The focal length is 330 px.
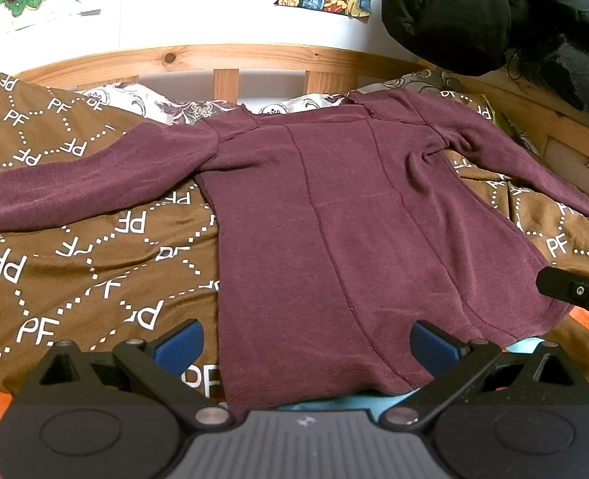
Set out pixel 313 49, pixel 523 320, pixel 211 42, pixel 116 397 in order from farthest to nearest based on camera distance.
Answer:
pixel 313 49 → pixel 211 42 → pixel 523 320 → pixel 116 397

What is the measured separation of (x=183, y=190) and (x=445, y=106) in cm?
44.6

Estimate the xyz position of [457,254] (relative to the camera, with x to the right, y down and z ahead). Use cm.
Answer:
(17.9, 1.6, 32.4)

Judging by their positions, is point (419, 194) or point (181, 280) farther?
point (419, 194)

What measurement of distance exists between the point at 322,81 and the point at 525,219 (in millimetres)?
480

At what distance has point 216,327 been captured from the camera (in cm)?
23.6

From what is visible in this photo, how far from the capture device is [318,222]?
1.147 ft

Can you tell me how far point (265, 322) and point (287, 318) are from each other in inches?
0.73

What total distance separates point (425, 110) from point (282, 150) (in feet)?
0.868

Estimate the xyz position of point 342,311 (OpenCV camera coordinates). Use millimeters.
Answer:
(39, 60, 261)

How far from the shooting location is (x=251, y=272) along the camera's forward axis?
11.27 inches

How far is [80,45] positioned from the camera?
445mm

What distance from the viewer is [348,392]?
0.199 meters

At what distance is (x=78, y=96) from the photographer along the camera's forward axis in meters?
0.371

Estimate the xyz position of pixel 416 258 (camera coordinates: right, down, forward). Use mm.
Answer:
(129, 20, 325)

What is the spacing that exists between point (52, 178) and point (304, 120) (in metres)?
0.383

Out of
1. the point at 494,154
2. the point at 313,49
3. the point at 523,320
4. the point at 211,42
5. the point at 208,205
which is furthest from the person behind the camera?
the point at 313,49

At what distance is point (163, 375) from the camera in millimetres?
74

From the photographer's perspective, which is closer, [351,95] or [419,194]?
[419,194]

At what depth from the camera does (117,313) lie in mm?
225

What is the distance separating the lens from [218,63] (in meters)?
0.530

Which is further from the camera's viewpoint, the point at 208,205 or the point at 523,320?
the point at 208,205

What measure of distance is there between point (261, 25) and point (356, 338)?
2.070ft
